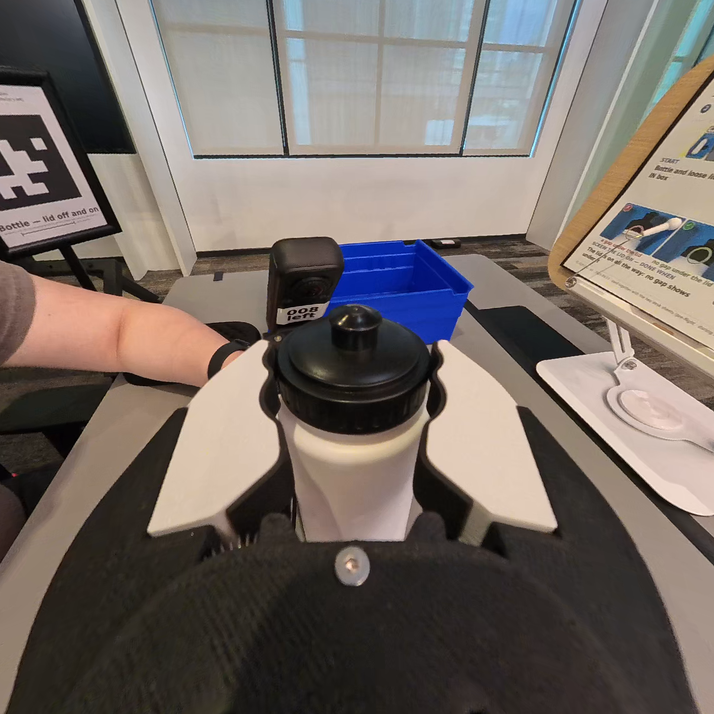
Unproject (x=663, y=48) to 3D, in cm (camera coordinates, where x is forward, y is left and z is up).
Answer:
(220.4, -225.3, 226.7)

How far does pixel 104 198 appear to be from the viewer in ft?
2.444

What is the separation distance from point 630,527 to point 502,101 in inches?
134.08

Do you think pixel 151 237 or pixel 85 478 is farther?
pixel 151 237

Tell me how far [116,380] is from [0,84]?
0.649 metres

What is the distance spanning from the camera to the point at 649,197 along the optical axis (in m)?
0.303

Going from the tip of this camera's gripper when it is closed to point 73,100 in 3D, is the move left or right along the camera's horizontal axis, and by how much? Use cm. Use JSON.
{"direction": "left", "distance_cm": 91.2}

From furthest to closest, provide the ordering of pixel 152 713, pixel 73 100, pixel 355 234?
pixel 355 234 > pixel 73 100 > pixel 152 713

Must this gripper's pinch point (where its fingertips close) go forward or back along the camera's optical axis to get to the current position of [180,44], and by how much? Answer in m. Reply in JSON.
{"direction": "forward", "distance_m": 1.823}

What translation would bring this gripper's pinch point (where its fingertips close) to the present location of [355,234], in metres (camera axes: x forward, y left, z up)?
(2.739, 0.011, 1.177)

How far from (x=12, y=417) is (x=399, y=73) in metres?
3.050

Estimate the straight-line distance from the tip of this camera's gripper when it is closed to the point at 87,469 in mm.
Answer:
349

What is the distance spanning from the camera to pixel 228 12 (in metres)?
1.933

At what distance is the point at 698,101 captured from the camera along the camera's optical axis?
280 millimetres

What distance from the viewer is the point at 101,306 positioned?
35.7 cm

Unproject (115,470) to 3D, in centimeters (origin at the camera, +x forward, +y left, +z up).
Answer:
(31.2, 25.1, -11.9)

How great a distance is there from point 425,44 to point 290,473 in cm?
324.8

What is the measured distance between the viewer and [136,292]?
1.659 m

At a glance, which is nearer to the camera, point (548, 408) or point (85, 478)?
point (85, 478)

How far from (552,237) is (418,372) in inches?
141.98

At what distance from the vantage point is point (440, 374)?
10.4 cm

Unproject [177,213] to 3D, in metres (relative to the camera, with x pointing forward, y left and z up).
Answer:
(2.368, 1.415, 1.136)

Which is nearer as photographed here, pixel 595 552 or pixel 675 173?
pixel 595 552

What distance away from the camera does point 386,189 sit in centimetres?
271.0

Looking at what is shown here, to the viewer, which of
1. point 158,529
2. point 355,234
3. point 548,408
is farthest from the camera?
point 355,234

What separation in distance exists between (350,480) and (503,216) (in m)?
3.657

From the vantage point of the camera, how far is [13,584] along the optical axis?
23.6 centimetres
